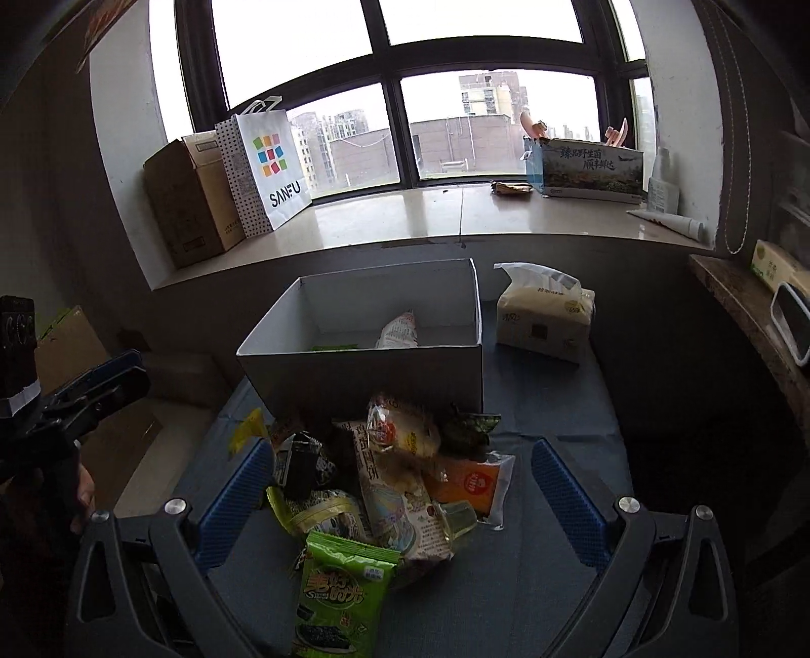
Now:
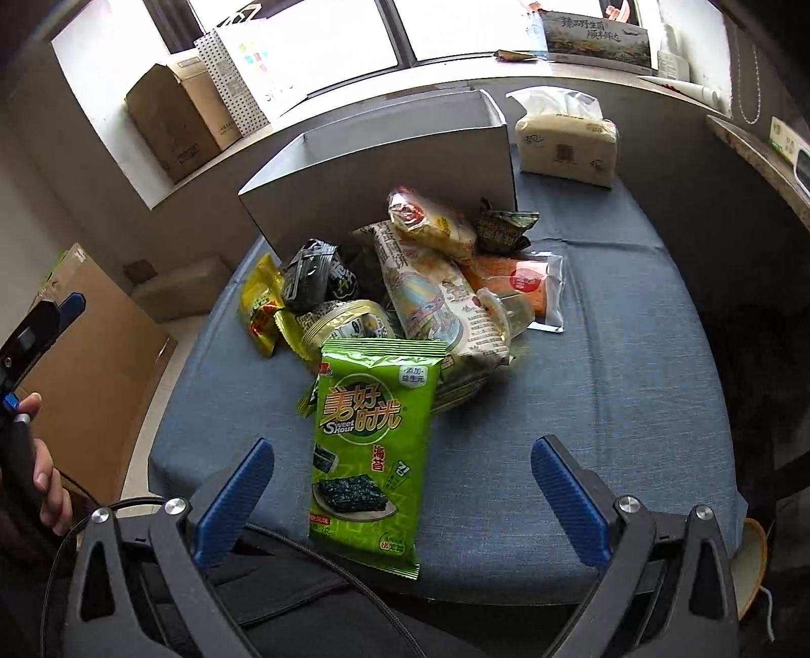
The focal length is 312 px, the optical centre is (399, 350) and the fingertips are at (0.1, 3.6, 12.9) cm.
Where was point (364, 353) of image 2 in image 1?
[339, 550]
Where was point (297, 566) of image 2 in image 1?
out of view
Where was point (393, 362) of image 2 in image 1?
[359, 562]
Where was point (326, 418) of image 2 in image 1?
[308, 588]
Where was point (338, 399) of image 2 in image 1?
[318, 577]
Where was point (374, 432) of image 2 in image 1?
[343, 602]
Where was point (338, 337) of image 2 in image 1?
[319, 530]
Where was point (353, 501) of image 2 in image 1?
[325, 640]
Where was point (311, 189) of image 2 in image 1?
[301, 370]
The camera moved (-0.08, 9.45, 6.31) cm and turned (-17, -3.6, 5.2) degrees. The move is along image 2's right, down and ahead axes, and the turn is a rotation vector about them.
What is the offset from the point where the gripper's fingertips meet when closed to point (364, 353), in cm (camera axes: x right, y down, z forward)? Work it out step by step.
In image 1: (339, 550)
Lens distortion: too large to triangulate
Depth by eye ≈ 19.0 cm
Right of the camera = (x - centre x) * depth / focal length = (364 - 399) * 19.0 / 312 = -2.1 cm
Down from the camera = (y - centre y) * depth / focal length = (353 - 350) * 19.0 / 312 = 0.2 cm
From the fingertips = (right, down, depth) - fingertips = (-2.1, 0.2, 19.0) - (0.1, 3.6, 12.9) = (-2.2, -3.4, 6.1) cm
Would the fingertips close on that exact spot? no
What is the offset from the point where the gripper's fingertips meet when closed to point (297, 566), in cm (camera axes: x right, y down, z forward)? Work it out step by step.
In image 1: out of view, so can't triangulate
Depth by eye ≈ 16.7 cm
Right of the camera ≈ -6.9 cm
Down from the camera ≈ 14.8 cm
From the fingertips = (right, down, depth) - fingertips = (-6.9, 14.8, 16.7) - (0.1, 3.6, 12.9) = (-7.0, 11.2, 3.8) cm
Would the fingertips close on that exact spot? no
